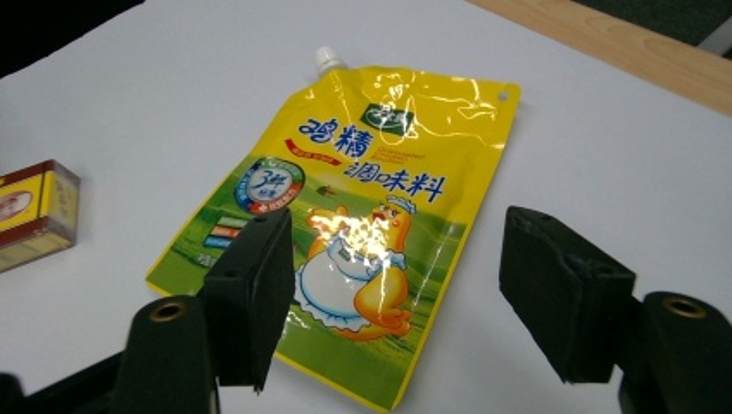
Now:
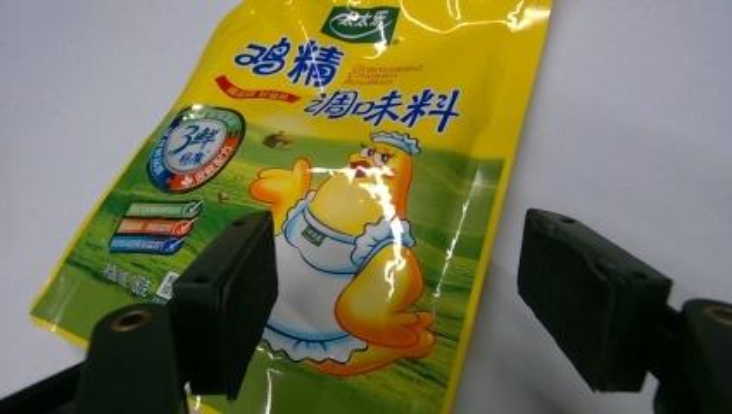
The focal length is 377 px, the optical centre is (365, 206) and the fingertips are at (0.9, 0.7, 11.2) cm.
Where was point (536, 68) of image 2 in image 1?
[494, 170]
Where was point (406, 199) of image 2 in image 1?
[404, 240]
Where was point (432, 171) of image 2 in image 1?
[422, 226]
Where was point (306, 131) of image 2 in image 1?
[345, 187]
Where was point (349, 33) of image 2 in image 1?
[378, 124]
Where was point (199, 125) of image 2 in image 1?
[272, 171]
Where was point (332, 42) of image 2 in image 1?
[366, 128]
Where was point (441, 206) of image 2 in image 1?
[424, 247]
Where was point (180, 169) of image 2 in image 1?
[259, 199]
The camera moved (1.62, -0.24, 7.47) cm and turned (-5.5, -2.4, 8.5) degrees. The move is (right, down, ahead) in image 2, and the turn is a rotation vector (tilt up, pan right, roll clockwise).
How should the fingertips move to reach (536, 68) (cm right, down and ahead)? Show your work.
In image 1: (494, 170)
Lens distortion: small
Corrected for the turn = (494, 170) rotated by (5.5, 2.4, -8.5) degrees = (504, 112)
Disparity in y = 112 − 68 = 44 px
Pixels from centre = 112 − 206 = -94 px
Depth = (focal length × move down − pixels from centre × move ahead) ÷ disparity = (377 × (-0.24) − (-94) × 7.47) ÷ 44 = (-90.48 − (-702.18)) ÷ 44 = 611.7 ÷ 44 = 13.9 cm
Right of the camera = (x − centre x) × depth ÷ focal length = (536 − 365) × 13.9 ÷ 377 = 6.3 cm
Down from the camera = (y − centre y) × depth ÷ focal length = (68 − 206) × 13.9 ÷ 377 = -5.1 cm
Offset = (right, down, depth) − fingertips = (6.3, -5.1, 13.9) − (0.9, 0.7, 11.2) = (5.4, -5.8, 2.7) cm
Would closing now pinch that exact spot? no
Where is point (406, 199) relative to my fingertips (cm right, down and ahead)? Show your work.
In image 1: (404, 240)
Lens distortion: small
Corrected for the turn = (404, 240) rotated by (5.5, 2.4, -8.5) degrees = (422, 197)
Disparity in x = 422 − 406 = 16 px
Pixels from centre = 422 − 365 = 57 px
Depth = (focal length × move right − pixels from centre × move ahead) ÷ disparity = (377 × 1.62 − 57 × 7.47) ÷ 16 = (610.74 − 425.79) ÷ 16 = 184.95 ÷ 16 = 11.6 cm
Right of the camera = (x − centre x) × depth ÷ focal length = (406 − 365) × 11.6 ÷ 377 = 1.3 cm
Down from the camera = (y − centre y) × depth ÷ focal length = (199 − 206) × 11.6 ÷ 377 = -0.2 cm
Offset = (right, down, depth) − fingertips = (1.3, -0.2, 11.6) − (0.9, 0.7, 11.2) = (0.4, -0.9, 0.4) cm
Would closing now pinch that exact spot? maybe
